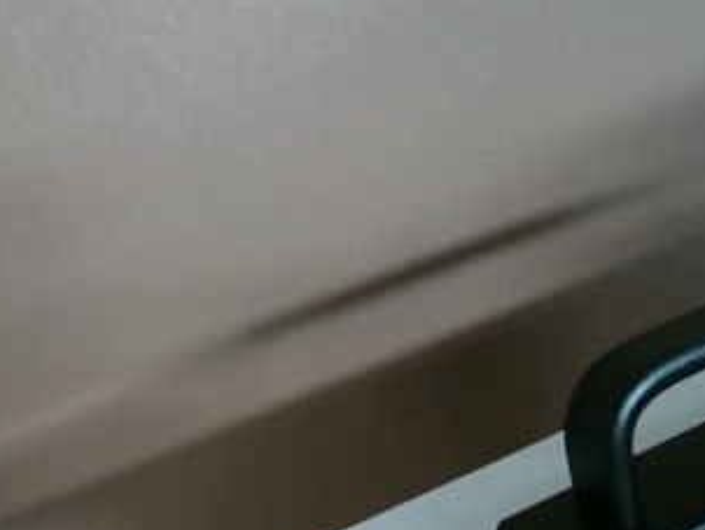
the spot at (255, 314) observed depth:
31.8 centimeters.
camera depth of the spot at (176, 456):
31.4 centimeters.
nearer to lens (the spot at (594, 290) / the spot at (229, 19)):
The spot at (229, 19).
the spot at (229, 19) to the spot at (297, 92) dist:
3.4 centimeters.
